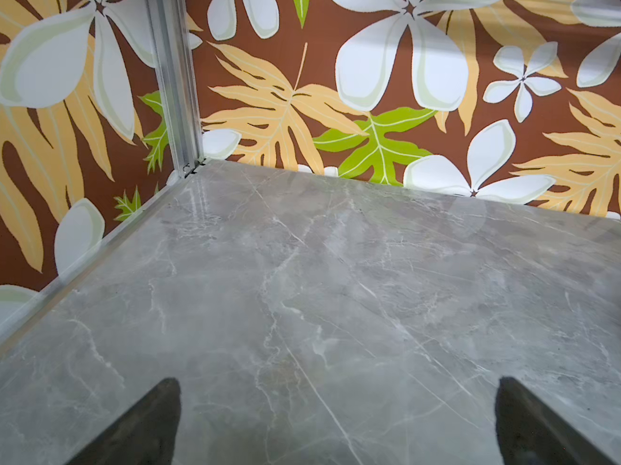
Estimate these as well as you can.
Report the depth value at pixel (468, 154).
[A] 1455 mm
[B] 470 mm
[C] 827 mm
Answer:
B
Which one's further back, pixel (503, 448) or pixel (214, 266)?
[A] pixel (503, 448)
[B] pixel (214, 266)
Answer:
B
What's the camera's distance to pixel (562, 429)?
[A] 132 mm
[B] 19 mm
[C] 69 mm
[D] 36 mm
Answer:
C
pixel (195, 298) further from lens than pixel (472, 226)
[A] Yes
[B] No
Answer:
B
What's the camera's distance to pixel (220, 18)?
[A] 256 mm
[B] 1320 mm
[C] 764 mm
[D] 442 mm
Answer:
D
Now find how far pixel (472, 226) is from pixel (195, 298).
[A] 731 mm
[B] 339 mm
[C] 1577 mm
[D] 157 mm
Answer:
B
